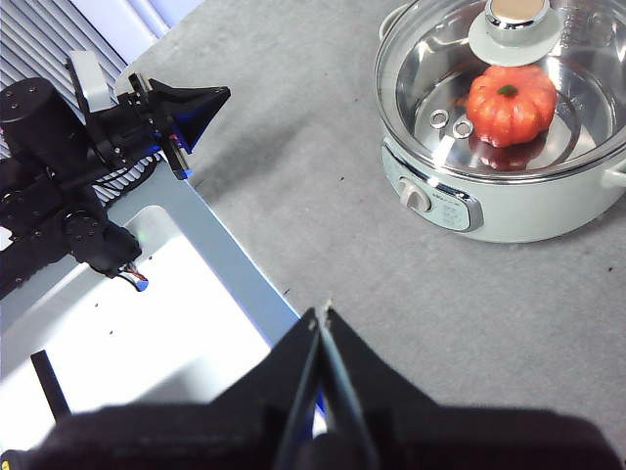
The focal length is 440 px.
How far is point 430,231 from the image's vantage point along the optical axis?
0.491 m

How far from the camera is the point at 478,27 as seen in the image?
1.220ft

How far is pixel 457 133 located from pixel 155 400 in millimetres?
442

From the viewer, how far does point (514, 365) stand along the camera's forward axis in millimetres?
410

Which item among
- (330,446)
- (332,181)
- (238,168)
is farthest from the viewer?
(238,168)

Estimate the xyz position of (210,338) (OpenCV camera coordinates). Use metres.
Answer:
(-0.127, 0.121, 0.509)

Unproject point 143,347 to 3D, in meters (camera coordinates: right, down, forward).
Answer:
(-0.211, 0.135, 0.527)

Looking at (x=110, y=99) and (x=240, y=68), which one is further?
(x=240, y=68)

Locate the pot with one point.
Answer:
[509,210]

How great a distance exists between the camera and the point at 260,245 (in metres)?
0.549

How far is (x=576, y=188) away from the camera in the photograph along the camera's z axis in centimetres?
35.0

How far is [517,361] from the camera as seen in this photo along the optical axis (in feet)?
1.349

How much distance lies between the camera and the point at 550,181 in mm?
338

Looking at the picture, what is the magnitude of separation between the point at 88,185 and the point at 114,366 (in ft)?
0.712

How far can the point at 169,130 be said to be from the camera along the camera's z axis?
1.465 ft

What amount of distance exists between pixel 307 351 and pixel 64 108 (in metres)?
0.393

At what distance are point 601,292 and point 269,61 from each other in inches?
21.41

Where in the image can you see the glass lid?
(421, 79)

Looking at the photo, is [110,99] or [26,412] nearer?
[110,99]
